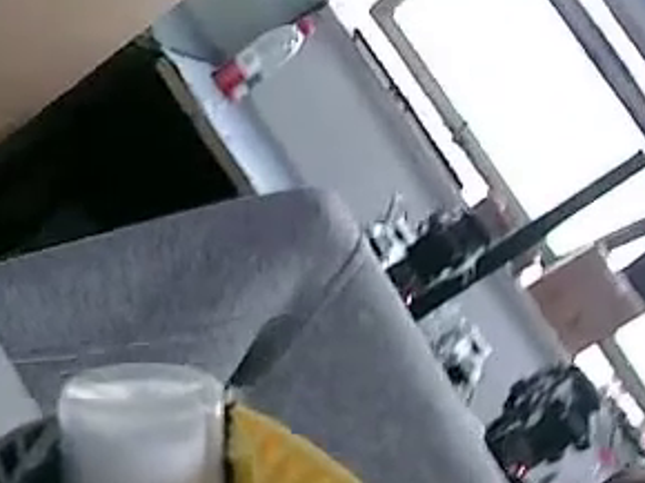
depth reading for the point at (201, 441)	11.7 centimeters
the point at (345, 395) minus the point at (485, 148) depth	-189.1 centimeters
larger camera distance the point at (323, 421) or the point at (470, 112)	the point at (470, 112)
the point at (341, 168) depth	242.8 centimeters
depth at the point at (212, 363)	51.9 centimeters
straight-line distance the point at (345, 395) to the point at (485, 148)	194.8 centimeters
